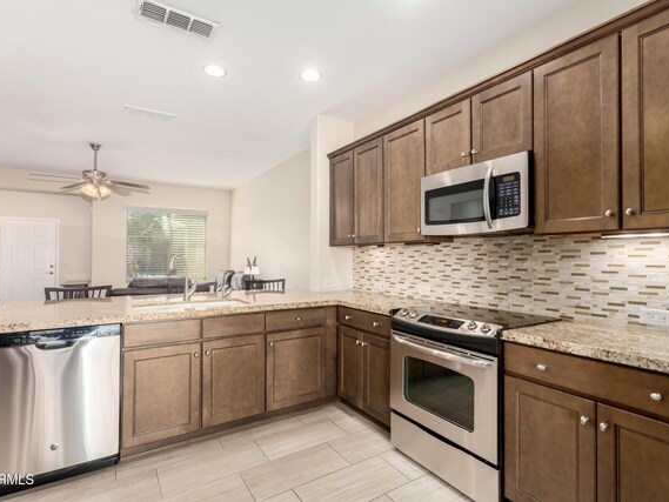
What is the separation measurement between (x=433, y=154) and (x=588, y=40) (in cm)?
101

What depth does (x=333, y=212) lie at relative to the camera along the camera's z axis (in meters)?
3.54

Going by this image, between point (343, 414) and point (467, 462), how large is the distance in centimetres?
120

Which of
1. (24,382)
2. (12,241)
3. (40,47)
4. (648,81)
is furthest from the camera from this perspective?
(12,241)

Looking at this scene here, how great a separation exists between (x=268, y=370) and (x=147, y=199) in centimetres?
605

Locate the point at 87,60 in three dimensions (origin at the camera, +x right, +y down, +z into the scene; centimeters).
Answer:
(-182, -141, 256)

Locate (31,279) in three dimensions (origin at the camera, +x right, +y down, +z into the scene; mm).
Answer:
(-5747, 533, 6535)

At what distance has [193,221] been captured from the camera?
7.80 meters

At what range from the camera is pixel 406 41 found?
92.6 inches

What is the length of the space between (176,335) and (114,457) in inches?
30.7

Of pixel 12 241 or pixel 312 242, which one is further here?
pixel 12 241

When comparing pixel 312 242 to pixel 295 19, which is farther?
pixel 312 242

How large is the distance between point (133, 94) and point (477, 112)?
9.54 feet

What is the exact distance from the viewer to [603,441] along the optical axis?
138 cm

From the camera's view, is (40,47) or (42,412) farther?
(40,47)

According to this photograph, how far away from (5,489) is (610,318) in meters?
3.30

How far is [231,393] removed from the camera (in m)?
2.46

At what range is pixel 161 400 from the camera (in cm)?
221

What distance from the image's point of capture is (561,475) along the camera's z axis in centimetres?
151

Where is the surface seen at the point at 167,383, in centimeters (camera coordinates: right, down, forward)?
(-107, 85, 223)

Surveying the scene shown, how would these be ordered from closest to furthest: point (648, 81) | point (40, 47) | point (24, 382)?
point (648, 81) < point (24, 382) < point (40, 47)

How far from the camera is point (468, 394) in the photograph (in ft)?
6.06

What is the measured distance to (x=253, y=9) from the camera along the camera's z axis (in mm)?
2027
